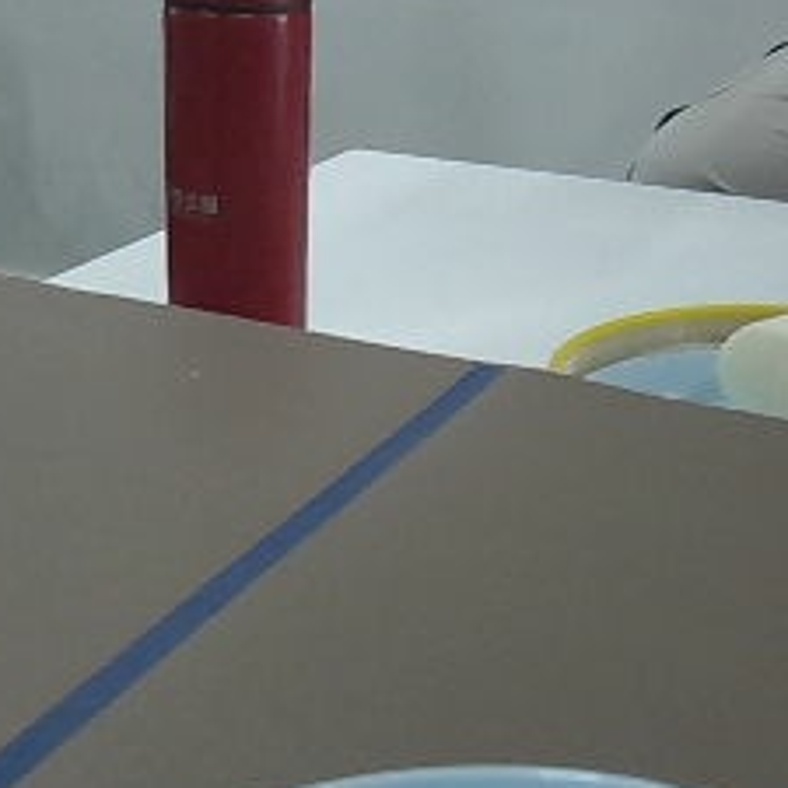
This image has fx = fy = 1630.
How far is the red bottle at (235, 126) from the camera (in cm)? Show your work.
Physical size ≈ 6.0 cm
Endpoints: (166, 126), (306, 126)
Size in the image = 306 − 166 = 140 px
Depth = focal length × physical size / size in the image = 1630 × 6.0 / 140 = 69.9 cm
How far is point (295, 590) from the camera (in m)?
0.41
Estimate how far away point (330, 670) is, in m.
0.37
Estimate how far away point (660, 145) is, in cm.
134.9
